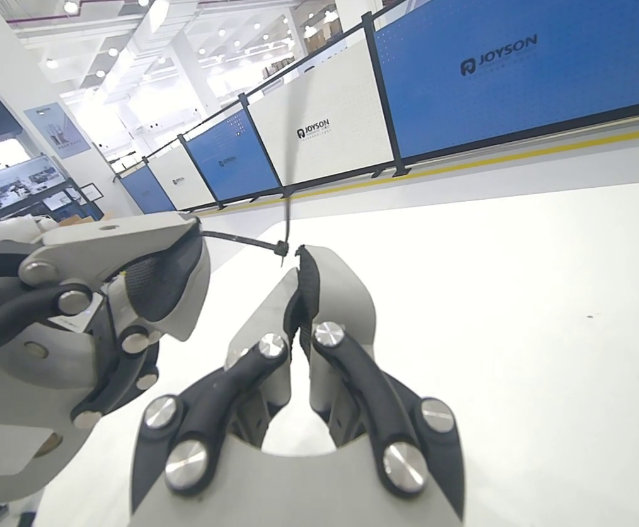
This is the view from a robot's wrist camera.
Question: What's the depth to the spot at pixel (559, 360), in meters? A rough figure will do.
Answer: 0.2 meters.

Question: Any idea how far the spot at pixel (327, 188) is from the spot at pixel (559, 360), in meters? A rough figure will do.
Answer: 2.6 meters.

Question: i need the depth for the spot at pixel (472, 154)
(in meters) A rough figure will do.
Answer: 2.1 meters.

Question: From this vantage point, how far off is the spot at pixel (304, 364), in meters? A rough figure will do.
Answer: 0.3 meters.

Question: Camera distance of the spot at pixel (536, 205), in meters? A rough figure will do.
Answer: 0.4 meters.

Question: What's the camera depth reading for the spot at pixel (105, 90), in meters? A rough figure will do.
Answer: 5.5 meters.

